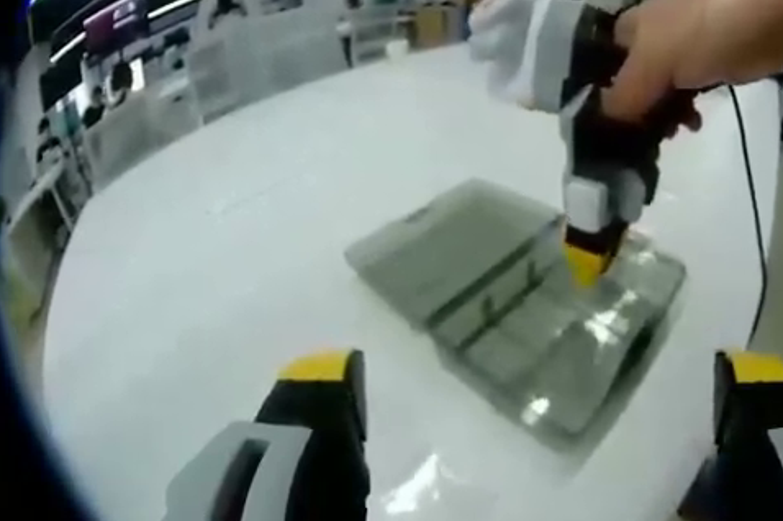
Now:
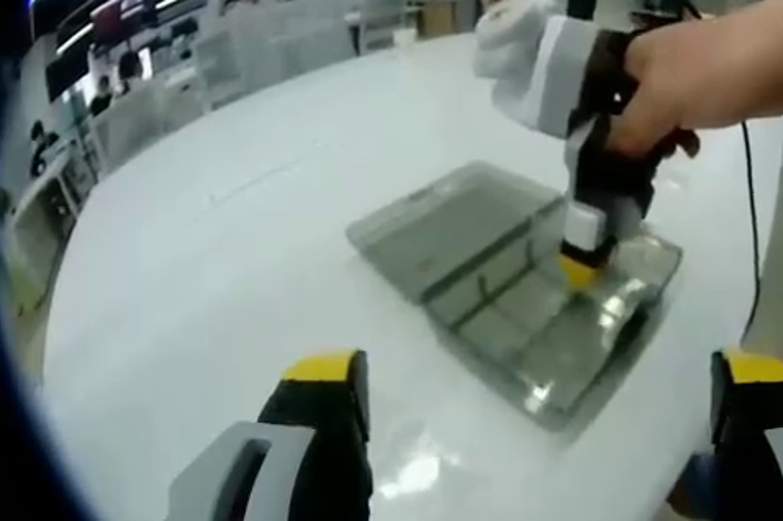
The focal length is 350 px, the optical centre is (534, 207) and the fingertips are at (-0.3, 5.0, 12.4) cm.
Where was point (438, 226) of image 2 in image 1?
[437, 248]
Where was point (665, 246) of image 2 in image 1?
[668, 260]
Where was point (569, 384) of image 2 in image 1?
[577, 405]
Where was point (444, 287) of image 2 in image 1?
[448, 312]
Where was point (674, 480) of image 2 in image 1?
[683, 494]
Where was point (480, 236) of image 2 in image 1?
[482, 258]
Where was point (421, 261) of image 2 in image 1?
[422, 284]
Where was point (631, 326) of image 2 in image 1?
[637, 346]
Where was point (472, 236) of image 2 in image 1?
[473, 257]
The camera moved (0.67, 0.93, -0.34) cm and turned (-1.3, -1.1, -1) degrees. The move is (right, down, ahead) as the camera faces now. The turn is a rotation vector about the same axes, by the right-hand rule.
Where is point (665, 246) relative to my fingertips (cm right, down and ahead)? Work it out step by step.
Match in image 1: (668, 260)
Lens distortion: too large to triangulate
Depth by eye ~ 25.9 cm
Right of the camera ~ 10.3 cm
Down from the camera ~ 3.1 cm
From the fingertips = (right, down, depth) - fingertips = (10.3, 3.1, 25.9) - (-0.3, 5.0, 12.4) = (10.6, -1.9, 13.5) cm
Is that point where the fingertips would close? no
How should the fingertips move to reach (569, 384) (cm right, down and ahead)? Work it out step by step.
Match in image 1: (577, 405)
Lens distortion: too large to triangulate
Depth by eye ~ 21.1 cm
Right of the camera ~ 2.3 cm
Down from the camera ~ 11.8 cm
From the fingertips = (right, down, depth) - fingertips = (2.3, 11.8, 21.1) - (-0.3, 5.0, 12.4) = (2.6, 6.8, 8.7) cm
Is that point where the fingertips would close? no
